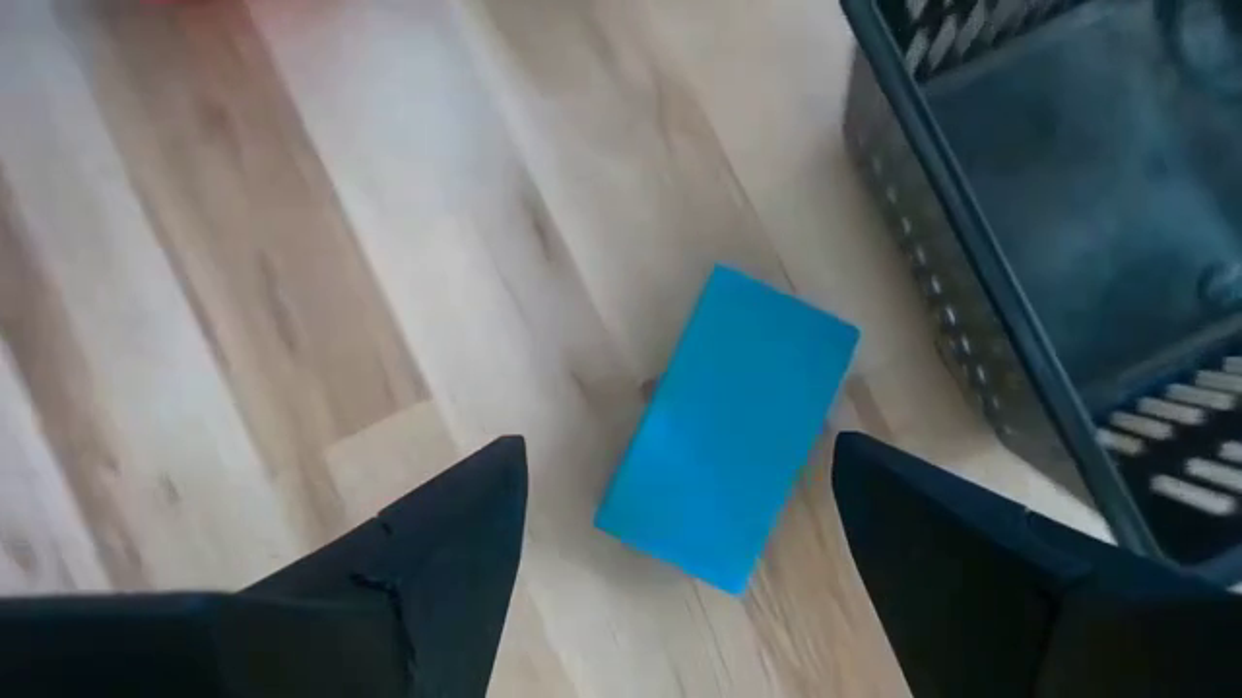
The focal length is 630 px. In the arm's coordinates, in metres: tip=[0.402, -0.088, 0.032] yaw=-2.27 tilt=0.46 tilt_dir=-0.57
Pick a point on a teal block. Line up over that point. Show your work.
Teal block: pixel (728, 427)
Where the gripper would land: (690, 449)
Gap right in the image ≈ 0.008 m
Gap up in the image ≈ 0.005 m
Image right, in the arm's axes = (cos(yaw), sin(yaw)) = (cos(-2.27), sin(-2.27)) = (-0.644, -0.765)
Image up, in the arm's axes = (-sin(yaw), cos(yaw)) = (0.765, -0.644)
Move = gap right × image right + gap up × image up = 0.008 × (-0.644, -0.765) + 0.005 × (0.765, -0.644) = (-0.001, -0.009) m
Target = tip + move = (0.402, -0.088) + (-0.001, -0.009) = (0.401, -0.097) m
Distance to move = √((-0.001)² + (-0.009)²) = 0.009 m
Already lined up (within 0.02 m)? 0.009 < 0.02, so yes
